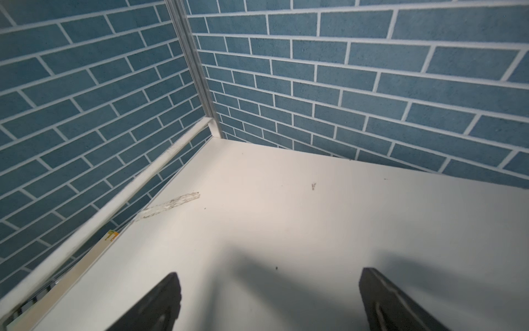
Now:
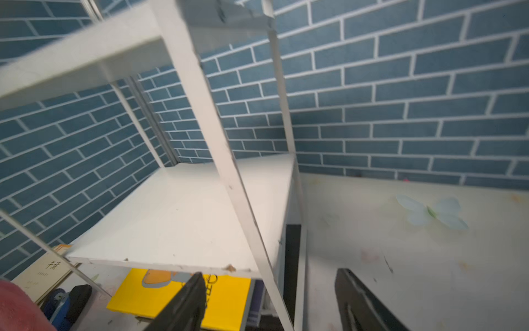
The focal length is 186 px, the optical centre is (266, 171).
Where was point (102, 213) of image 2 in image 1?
[150, 196]
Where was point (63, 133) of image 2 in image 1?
[116, 114]
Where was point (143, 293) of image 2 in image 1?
out of view
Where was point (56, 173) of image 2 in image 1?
[110, 157]
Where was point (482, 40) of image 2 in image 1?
out of view
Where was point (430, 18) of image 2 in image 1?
out of view
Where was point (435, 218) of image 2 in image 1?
out of view
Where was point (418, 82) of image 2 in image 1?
out of view
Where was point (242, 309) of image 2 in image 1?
out of view
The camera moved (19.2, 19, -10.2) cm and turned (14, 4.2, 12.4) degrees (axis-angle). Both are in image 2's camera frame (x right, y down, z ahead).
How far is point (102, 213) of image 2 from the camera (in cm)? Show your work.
Match in image 1: (150, 196)
Lens distortion: small
With the camera's turn undone = (150, 196) rotated by (-14, -4.2, -12.4) degrees = (134, 278)
Disparity in y = 278 − 213 = 65 px
Pixels from centre = 278 − 171 = 107 px
Depth = (focal length × move down − pixels from centre × move ahead) / disparity = (186 × 19 − 107 × (-10.2)) / 65 = (3534 − (-1091.4)) / 65 = 4625.4 / 65 = 71.2 cm
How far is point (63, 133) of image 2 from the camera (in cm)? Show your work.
Match in image 1: (116, 114)
Lens distortion: small
With the camera's turn undone = (116, 114) rotated by (-14, -4.2, -12.4) degrees = (92, 195)
Disparity in y = 195 − 133 = 62 px
Pixels from centre = 195 − 171 = 24 px
Depth = (focal length × move down − pixels from centre × move ahead) / disparity = (186 × 19 − 24 × (-10.2)) / 62 = (3534 − (-244.8)) / 62 = 3778.8 / 62 = 60.9 cm
